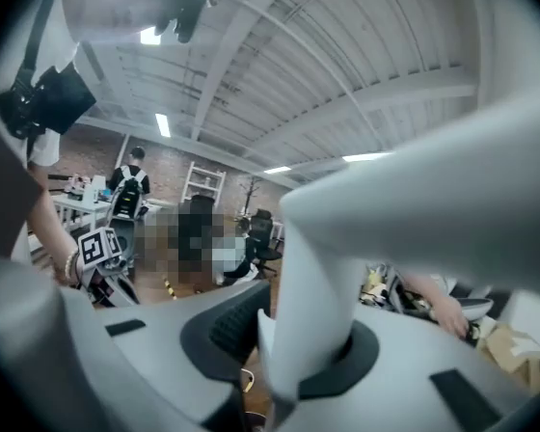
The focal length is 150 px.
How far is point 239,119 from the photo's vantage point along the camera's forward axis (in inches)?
112.85

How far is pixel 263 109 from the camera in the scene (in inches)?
95.03

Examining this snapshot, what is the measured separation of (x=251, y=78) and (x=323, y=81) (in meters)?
1.08

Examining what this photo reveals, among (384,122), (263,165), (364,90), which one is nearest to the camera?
(364,90)

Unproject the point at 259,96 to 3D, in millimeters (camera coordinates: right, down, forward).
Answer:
(-218, -2065, 2096)

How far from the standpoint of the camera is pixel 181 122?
3.12 m

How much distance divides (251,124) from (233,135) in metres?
0.88

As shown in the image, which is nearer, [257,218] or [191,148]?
[257,218]

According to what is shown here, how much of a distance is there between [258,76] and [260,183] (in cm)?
350.2

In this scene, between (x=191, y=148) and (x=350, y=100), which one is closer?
(x=350, y=100)

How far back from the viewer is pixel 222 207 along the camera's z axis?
4.74 metres

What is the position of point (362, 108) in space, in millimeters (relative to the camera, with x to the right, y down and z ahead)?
(1141, -1367, 1356)

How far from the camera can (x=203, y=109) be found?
2112 millimetres

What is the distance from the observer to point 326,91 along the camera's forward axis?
1.61 m

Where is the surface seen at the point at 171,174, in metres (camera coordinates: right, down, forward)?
(-2.902, -1.188, 3.768)

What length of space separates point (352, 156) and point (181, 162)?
4434 millimetres

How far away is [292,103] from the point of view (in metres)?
2.09

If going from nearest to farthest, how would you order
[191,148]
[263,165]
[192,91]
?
[192,91] → [191,148] → [263,165]

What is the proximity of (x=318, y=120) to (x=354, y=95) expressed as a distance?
0.64m

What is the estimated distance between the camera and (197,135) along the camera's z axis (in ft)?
10.87

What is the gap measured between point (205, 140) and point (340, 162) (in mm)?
4050

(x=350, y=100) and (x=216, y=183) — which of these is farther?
(x=216, y=183)

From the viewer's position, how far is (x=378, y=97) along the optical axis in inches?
44.22
